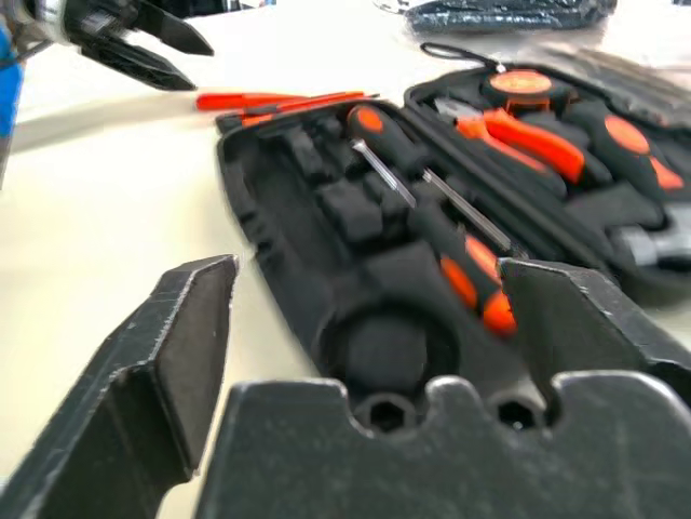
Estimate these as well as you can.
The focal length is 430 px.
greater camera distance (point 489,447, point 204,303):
point 204,303
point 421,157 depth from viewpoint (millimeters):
273
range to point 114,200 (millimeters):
297
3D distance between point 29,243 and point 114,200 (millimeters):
58
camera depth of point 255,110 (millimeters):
356
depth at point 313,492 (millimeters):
40
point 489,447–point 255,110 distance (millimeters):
353
